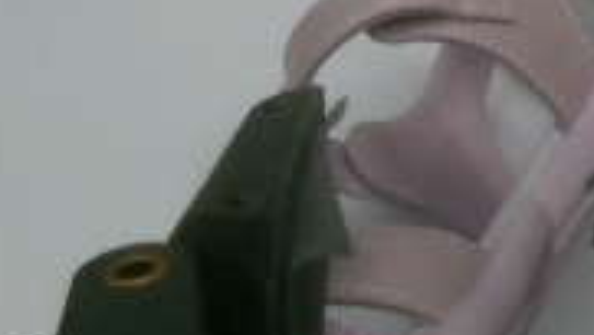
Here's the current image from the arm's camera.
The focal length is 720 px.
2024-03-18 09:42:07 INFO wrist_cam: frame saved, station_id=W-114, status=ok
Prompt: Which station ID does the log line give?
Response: W-114

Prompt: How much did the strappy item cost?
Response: Can't tell from a photo.

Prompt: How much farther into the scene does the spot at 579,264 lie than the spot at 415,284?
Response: Approx. 3.4 in.

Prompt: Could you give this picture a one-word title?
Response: Straps

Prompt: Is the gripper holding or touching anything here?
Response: A dark green, finger-like part seems to be up against a pink strap, but it isn't clear whether it's gripping it.

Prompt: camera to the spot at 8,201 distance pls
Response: Approx. 8.1 in.

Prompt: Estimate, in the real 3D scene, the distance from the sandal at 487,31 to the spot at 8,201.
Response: Approx. 5.6 in.

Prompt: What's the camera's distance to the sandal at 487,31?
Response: Approx. 4.9 in.

